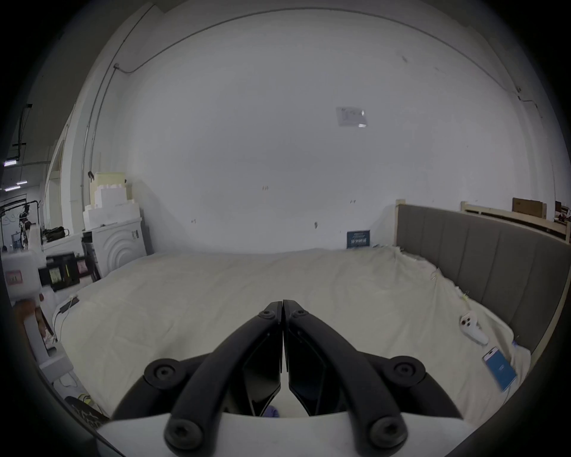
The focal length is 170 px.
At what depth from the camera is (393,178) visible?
104.8 centimetres

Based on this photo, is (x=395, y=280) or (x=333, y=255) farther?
(x=333, y=255)

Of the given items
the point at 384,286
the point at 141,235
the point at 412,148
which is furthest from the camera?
the point at 141,235

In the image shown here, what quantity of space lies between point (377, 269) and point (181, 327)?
2.808 ft

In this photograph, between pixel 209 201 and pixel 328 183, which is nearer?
pixel 328 183

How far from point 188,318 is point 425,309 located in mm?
802

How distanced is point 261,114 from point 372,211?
1.084 metres

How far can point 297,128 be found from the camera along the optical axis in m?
1.065

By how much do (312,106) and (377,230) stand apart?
1.039 metres

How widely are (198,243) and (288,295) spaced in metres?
1.030

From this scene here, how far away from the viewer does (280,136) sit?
1089 mm

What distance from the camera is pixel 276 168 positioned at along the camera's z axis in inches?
44.76

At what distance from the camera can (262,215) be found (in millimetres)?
1208

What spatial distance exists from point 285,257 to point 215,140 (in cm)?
103.6

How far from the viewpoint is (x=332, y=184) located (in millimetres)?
1114

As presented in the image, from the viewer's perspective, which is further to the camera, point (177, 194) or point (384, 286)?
point (177, 194)

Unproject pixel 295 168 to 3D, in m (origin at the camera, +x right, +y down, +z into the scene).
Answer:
(0.065, -0.417, 1.123)

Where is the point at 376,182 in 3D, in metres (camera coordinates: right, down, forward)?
(0.647, -0.335, 1.073)

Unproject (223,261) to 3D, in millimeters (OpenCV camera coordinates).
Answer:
(-404, 213, 1031)

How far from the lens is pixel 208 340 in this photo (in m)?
0.391

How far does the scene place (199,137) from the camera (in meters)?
1.147

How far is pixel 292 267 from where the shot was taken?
0.893 m

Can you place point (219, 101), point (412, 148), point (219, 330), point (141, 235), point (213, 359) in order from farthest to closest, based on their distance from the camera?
point (141, 235), point (219, 101), point (412, 148), point (219, 330), point (213, 359)
